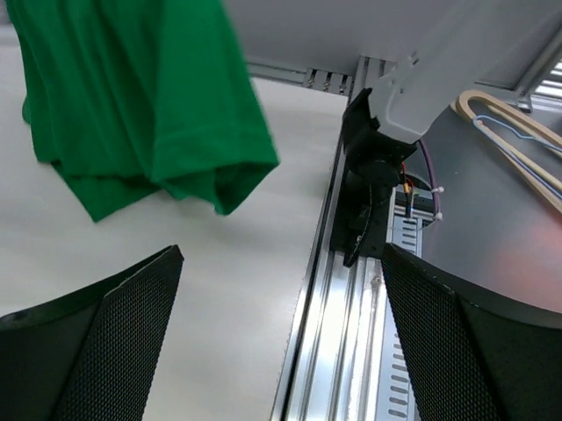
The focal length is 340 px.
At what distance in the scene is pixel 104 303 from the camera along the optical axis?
0.296ft

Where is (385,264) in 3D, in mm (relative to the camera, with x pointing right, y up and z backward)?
(46, -23, -150)

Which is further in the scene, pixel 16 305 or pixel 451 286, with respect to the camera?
pixel 16 305

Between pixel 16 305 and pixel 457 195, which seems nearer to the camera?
pixel 16 305

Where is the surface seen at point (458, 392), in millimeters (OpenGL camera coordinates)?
(46, -47, -88)

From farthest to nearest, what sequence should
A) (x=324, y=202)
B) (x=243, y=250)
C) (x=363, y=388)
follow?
(x=324, y=202), (x=243, y=250), (x=363, y=388)

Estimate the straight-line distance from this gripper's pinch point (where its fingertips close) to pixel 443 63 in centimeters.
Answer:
23.7

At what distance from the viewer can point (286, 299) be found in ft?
1.345

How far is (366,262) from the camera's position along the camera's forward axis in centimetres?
43.7

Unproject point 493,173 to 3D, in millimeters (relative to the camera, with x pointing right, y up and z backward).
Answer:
(321, 57, -516)

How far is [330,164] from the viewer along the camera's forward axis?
523mm

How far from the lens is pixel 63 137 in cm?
46.5

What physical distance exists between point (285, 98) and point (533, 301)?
1.530 feet

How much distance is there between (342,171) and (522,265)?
267mm

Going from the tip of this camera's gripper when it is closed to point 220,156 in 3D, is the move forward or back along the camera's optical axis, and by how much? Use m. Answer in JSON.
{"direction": "forward", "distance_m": 0.034}

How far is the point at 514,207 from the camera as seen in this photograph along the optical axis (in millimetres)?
485

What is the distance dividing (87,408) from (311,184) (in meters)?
0.438

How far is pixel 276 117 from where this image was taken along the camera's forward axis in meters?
0.571

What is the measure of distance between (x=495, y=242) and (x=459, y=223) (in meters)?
0.051

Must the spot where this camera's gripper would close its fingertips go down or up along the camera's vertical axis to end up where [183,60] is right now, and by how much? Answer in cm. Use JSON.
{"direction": "up", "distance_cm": 9.4}

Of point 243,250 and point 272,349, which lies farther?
point 243,250

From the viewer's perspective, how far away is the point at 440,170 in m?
0.517

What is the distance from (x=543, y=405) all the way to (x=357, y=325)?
0.350 m

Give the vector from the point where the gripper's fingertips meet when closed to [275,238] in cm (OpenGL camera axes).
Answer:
(-0.6, -1.8, -30.4)

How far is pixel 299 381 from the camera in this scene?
0.363 meters

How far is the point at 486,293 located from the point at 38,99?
0.575 metres

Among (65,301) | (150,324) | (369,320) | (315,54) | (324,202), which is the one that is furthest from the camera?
(315,54)
